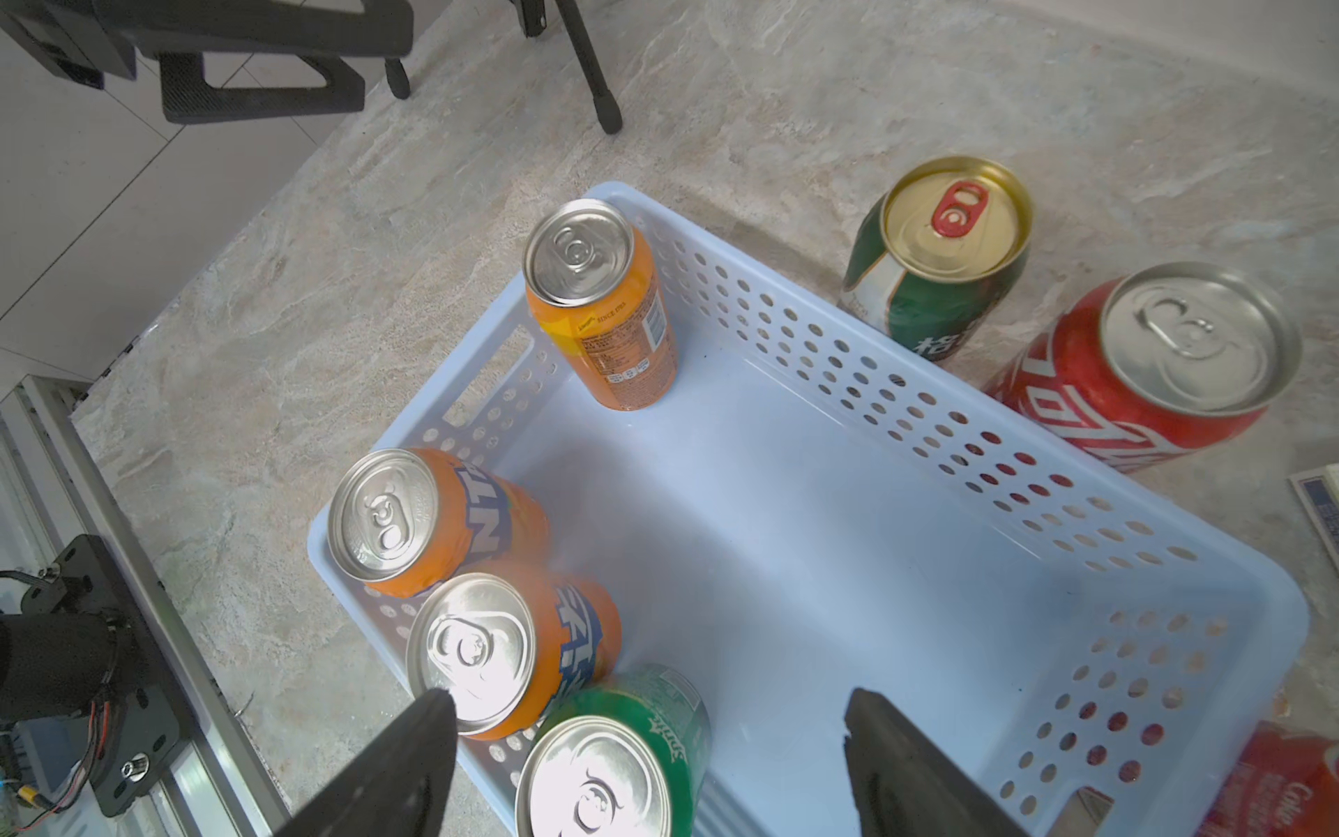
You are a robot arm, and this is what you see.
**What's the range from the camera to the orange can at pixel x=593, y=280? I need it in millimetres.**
~217 millimetres

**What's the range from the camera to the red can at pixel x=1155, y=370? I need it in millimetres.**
~159 millimetres

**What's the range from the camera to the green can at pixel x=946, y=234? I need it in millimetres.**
~187 millimetres

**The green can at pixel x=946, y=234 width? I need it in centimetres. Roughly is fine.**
~6 centimetres

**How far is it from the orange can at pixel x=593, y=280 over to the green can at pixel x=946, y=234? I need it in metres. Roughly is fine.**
~0.15 metres

